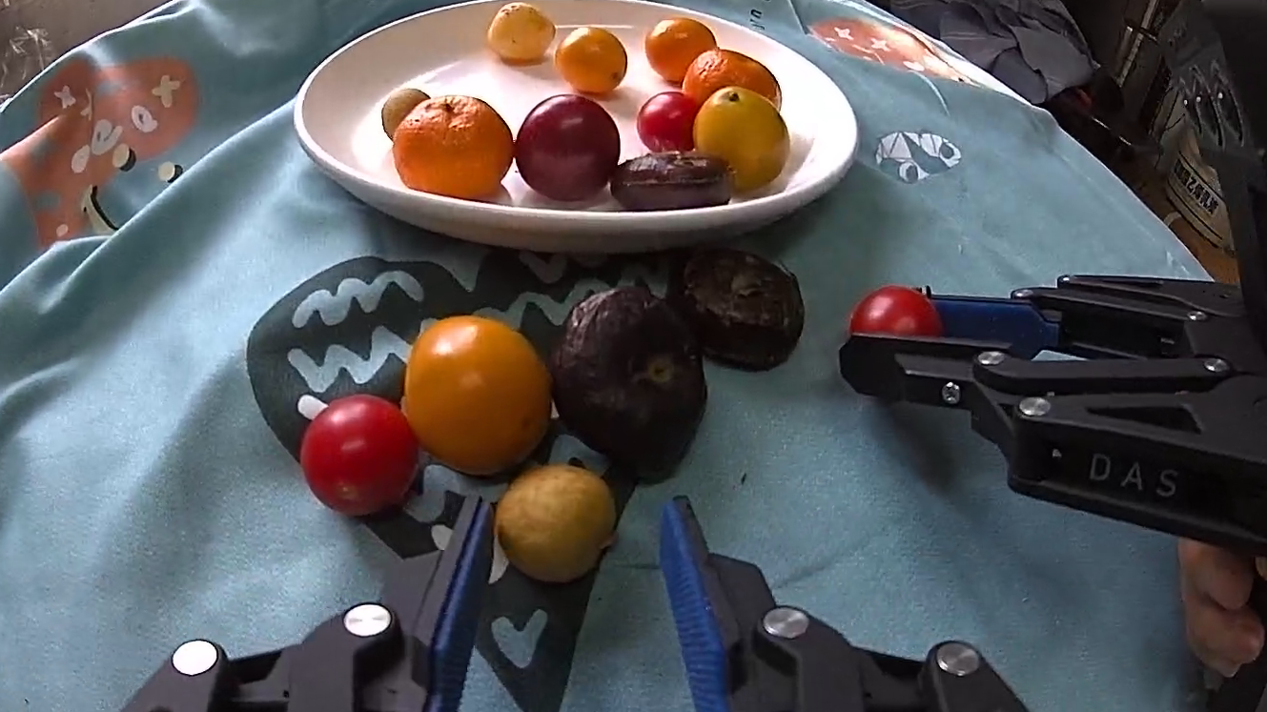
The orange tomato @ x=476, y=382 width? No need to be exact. approximately 4 cm
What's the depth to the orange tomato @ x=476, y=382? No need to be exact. approximately 13 cm
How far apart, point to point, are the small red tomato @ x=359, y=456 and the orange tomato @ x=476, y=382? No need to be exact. approximately 3 cm
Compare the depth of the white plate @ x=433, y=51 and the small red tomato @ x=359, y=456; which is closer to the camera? the small red tomato
